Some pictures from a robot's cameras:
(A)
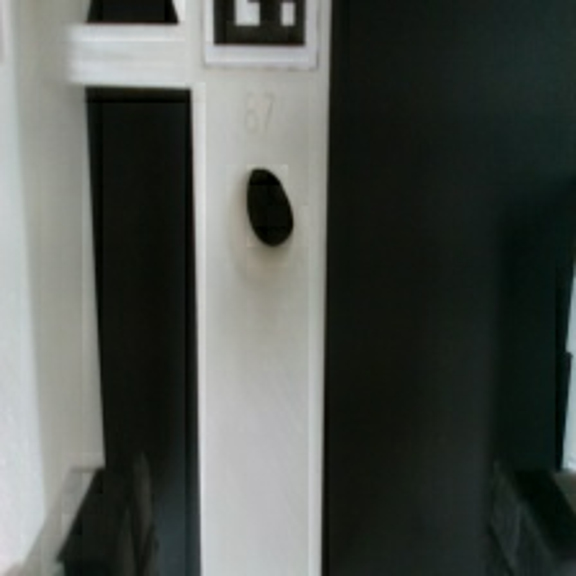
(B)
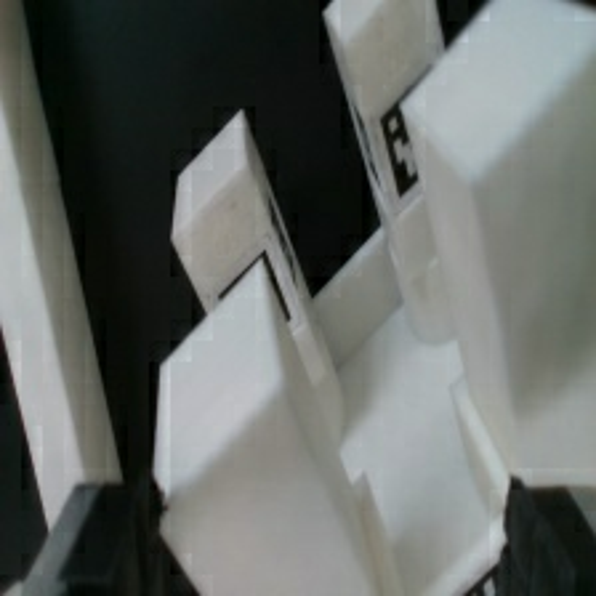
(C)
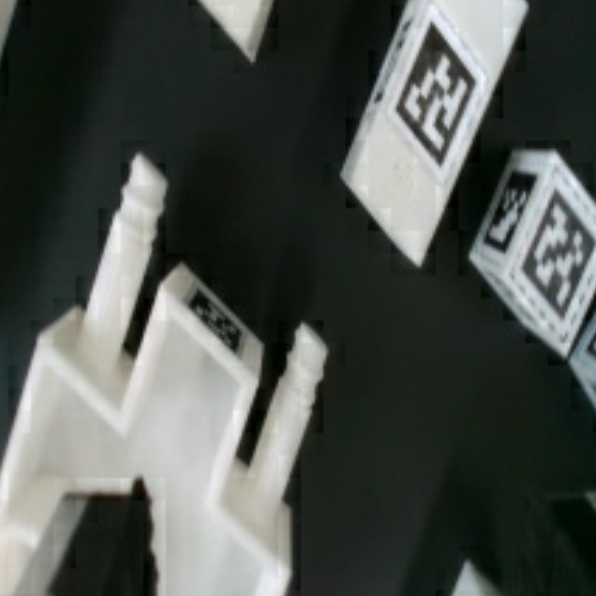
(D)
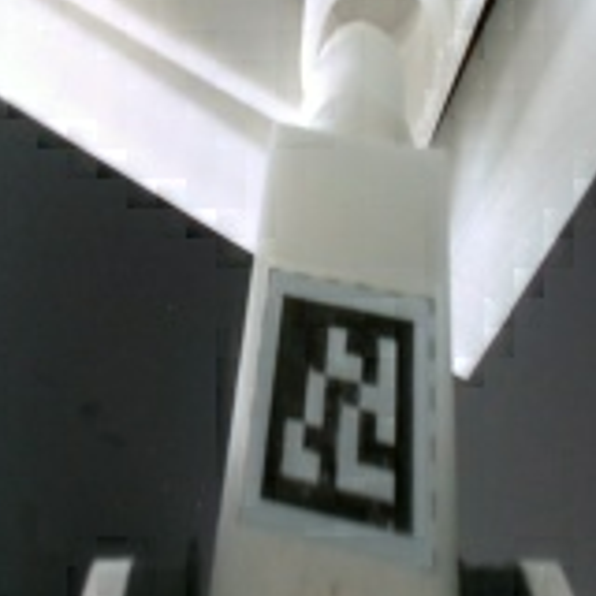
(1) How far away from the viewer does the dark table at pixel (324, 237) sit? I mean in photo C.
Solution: Around 18.3 cm
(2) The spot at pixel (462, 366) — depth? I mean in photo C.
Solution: Around 19.0 cm
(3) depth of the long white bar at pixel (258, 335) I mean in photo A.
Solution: Around 9.6 cm
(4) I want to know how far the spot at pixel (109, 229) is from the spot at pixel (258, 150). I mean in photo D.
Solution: Around 7.9 cm
